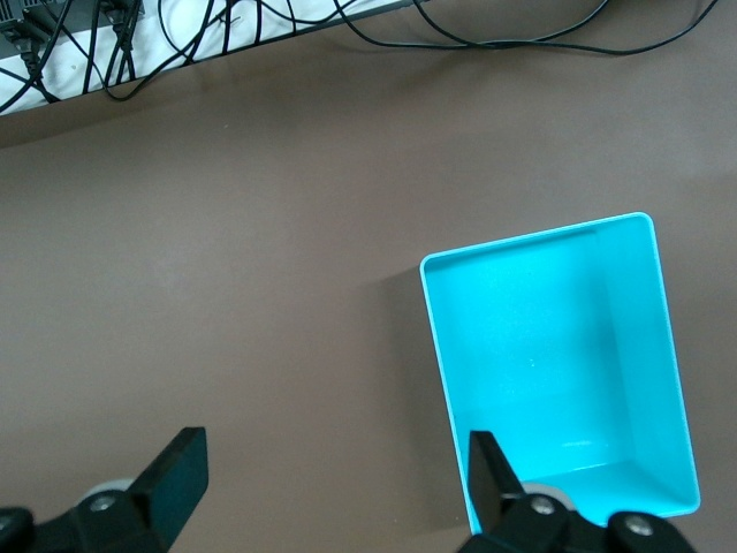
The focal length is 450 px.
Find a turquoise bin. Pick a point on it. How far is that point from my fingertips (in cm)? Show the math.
Where the fingertips would meet: pixel (342, 440), depth ≈ 16.4 cm
Turquoise bin: pixel (551, 323), depth ≈ 55.5 cm
Ahead = object depth - fingertip depth = 55.5 - 16.4 = 39.1 cm
Right of the fingertips ≈ 23.5 cm
Down from the fingertips ≈ -0.4 cm
Straight-line distance = √(ahead² + right² + down²) = √(39.1² + 23.5² + (-0.4)²) = 45.6 cm
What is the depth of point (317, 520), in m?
0.58
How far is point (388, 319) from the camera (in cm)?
56.5
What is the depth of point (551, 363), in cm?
55.6
